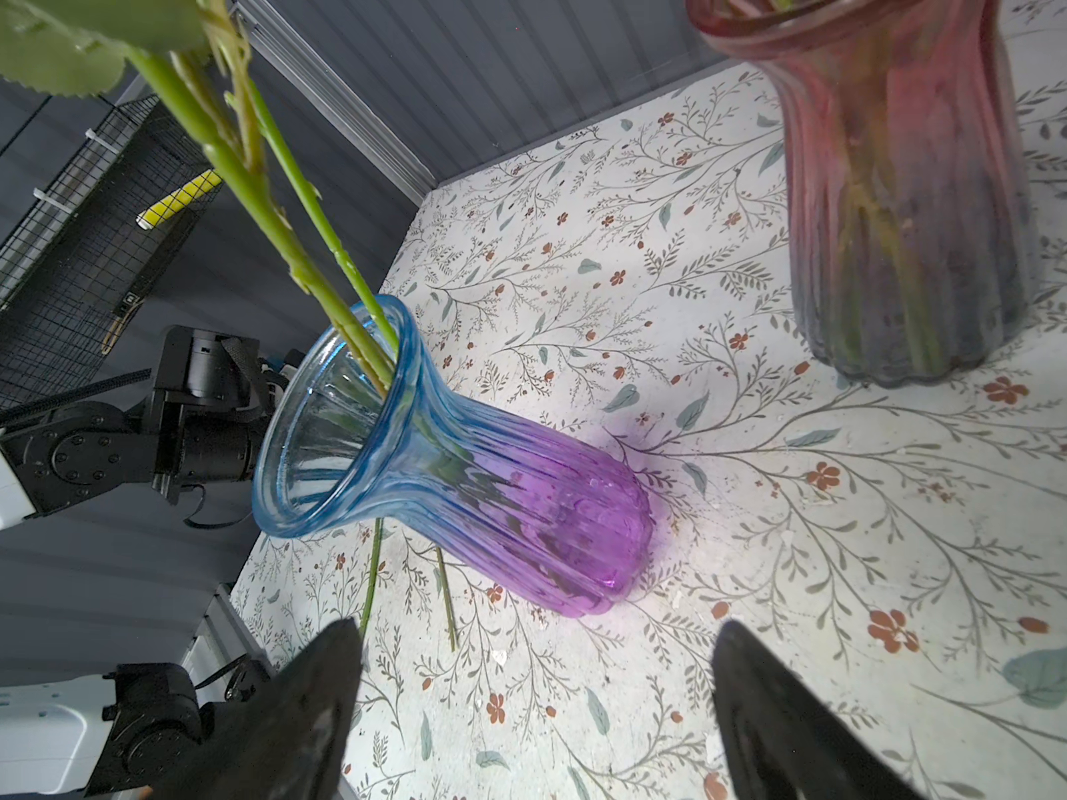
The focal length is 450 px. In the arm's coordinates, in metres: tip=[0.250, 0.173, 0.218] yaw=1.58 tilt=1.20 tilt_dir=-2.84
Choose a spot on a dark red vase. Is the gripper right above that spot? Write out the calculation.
Dark red vase: at (903, 207)
Going straight down, the gripper lands at: (771, 699)
Gap right in the image ≈ 0.118 m
Gap up in the image ≈ 0.136 m
Image right, in the arm's axes = (cos(yaw), sin(yaw)) = (cos(1.58), sin(1.58)) = (-0.009, 1.000)
Image up, in the arm's axes = (-sin(yaw), cos(yaw)) = (-1.000, -0.009)
Move = gap right × image right + gap up × image up = 0.118 × (-0.009, 1.000) + 0.136 × (-1.000, -0.009) = (-0.137, 0.117) m
New position = tip + move = (0.250, 0.173) + (-0.137, 0.117) = (0.113, 0.290) m
Length of the move = √((-0.137)² + 0.117²) = 0.180 m
Lined up (within 0.02 m)? 0.180 ≥ 0.02, so no
